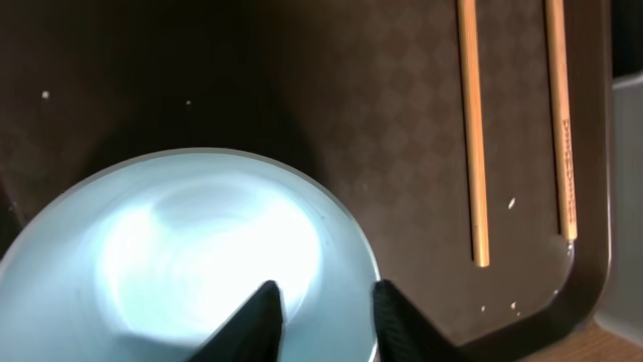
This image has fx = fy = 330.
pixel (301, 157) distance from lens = 15 centimetres
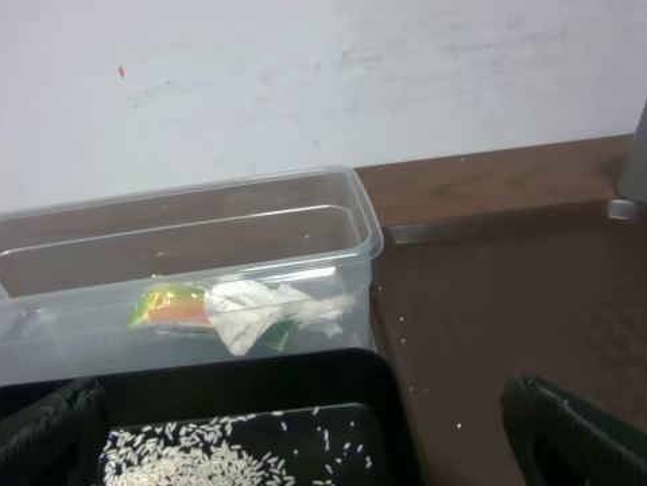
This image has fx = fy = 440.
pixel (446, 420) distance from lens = 27 centimetres
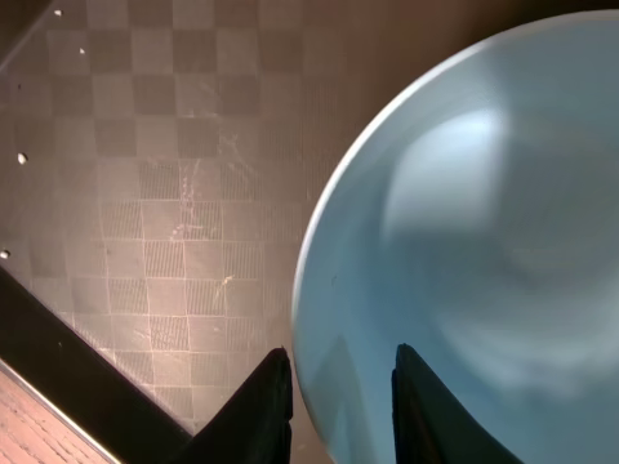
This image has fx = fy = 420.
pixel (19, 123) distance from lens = 13 centimetres
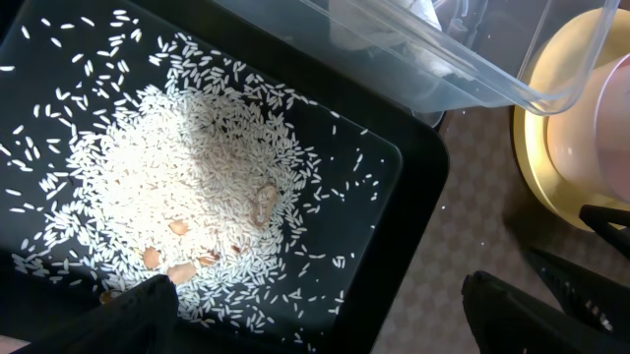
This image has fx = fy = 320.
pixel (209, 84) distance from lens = 20 centimetres
